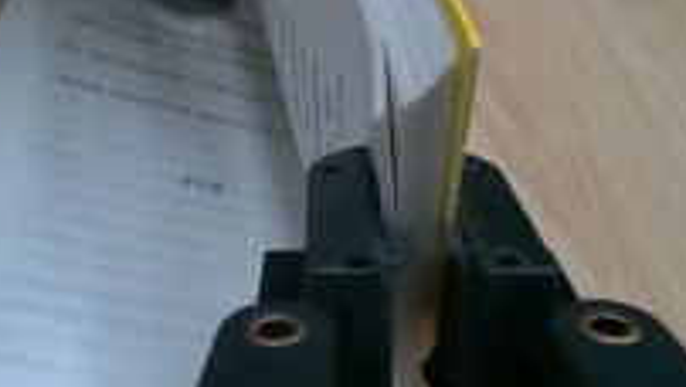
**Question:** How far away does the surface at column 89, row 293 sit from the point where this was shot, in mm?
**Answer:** 187

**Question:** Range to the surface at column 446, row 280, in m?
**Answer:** 0.088

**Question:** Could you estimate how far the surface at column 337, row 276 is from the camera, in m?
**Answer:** 0.077

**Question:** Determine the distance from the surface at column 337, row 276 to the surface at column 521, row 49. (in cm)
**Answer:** 26.6

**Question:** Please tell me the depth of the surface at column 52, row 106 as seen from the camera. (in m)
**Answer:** 0.215

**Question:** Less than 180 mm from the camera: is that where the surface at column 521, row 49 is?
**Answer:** no

